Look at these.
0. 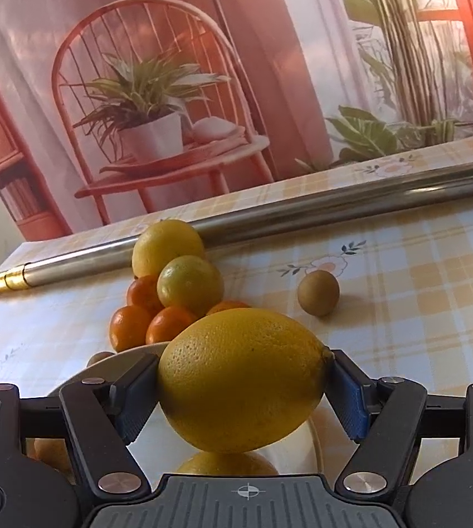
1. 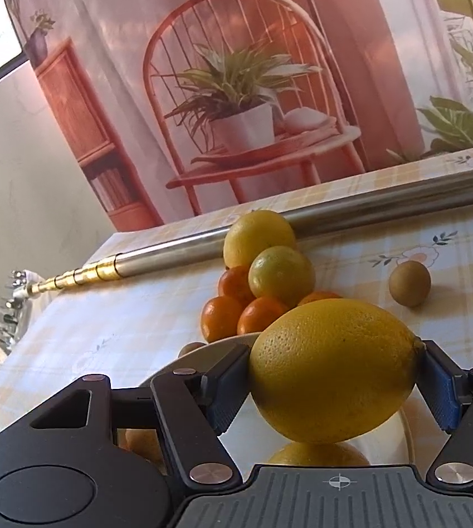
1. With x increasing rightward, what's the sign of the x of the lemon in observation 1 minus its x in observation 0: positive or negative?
positive
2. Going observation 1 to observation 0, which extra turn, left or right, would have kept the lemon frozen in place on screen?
left
